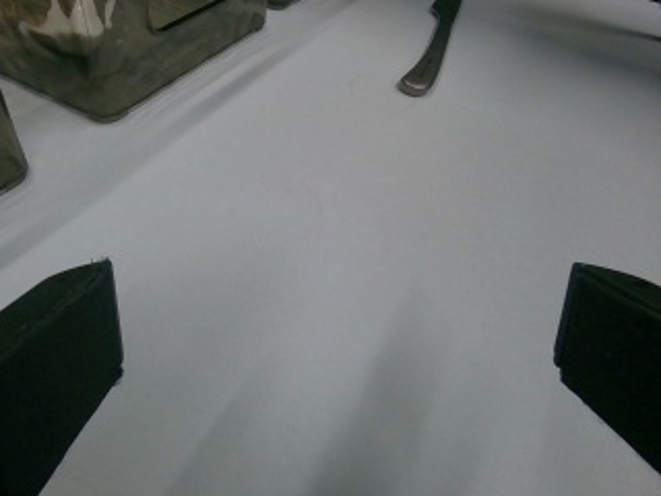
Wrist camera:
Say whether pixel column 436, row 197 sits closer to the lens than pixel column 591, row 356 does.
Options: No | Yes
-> No
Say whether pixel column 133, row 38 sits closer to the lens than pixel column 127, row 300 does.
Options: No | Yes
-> No
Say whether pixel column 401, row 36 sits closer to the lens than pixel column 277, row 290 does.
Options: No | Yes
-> No
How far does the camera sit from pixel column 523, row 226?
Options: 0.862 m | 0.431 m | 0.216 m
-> 0.216 m
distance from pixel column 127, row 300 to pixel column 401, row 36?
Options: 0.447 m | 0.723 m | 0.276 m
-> 0.276 m
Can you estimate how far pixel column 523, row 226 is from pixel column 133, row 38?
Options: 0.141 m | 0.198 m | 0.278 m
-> 0.198 m
